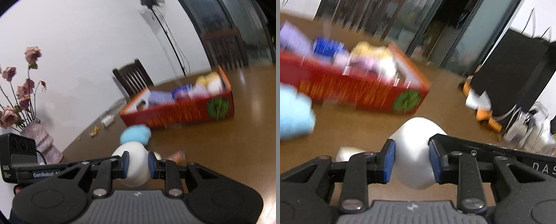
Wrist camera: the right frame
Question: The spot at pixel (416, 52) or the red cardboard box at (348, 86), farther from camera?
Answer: the spot at pixel (416, 52)

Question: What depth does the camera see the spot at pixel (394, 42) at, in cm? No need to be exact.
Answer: 230 cm

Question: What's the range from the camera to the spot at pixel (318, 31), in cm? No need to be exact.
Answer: 42 cm

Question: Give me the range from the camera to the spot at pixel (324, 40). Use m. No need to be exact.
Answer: 0.43 m

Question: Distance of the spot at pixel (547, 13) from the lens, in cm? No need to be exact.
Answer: 238 cm

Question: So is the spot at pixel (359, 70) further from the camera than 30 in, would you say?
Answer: no

